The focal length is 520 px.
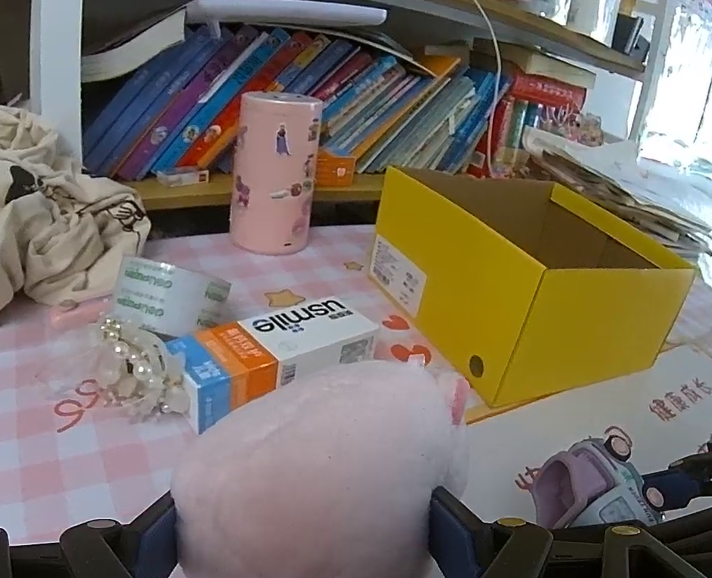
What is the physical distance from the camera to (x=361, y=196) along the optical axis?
27.15 inches

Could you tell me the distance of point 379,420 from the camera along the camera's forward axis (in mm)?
130

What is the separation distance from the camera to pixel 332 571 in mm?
107

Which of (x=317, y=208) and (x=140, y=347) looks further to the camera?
(x=317, y=208)

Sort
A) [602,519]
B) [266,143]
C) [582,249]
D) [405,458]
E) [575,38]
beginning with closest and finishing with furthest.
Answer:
[405,458] < [602,519] < [266,143] < [582,249] < [575,38]

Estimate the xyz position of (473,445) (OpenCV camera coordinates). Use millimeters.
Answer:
(83, 107, 348)

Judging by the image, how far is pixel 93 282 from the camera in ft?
1.421

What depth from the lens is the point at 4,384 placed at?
312 mm

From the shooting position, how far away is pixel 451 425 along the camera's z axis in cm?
15.0

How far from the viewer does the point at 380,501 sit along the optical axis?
11.7 centimetres

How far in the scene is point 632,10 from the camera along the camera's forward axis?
2.688ft

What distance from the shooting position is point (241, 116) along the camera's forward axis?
508 mm

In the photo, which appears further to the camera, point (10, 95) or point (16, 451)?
point (10, 95)

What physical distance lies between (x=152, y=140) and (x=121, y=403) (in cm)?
38.4

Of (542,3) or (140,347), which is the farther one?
(542,3)

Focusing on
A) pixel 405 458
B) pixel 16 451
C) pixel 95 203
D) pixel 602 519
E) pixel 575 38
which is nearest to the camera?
pixel 405 458

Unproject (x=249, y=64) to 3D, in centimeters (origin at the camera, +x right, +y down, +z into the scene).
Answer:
(-12.5, -28.3, 60.4)

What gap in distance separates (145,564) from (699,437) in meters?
0.491

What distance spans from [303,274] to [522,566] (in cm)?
46.5

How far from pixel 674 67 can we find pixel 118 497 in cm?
183.7

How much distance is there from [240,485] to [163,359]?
0.691 feet

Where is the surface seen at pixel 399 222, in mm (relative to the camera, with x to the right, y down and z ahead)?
(41, -62, 487)

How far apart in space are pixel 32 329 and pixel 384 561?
0.380 meters
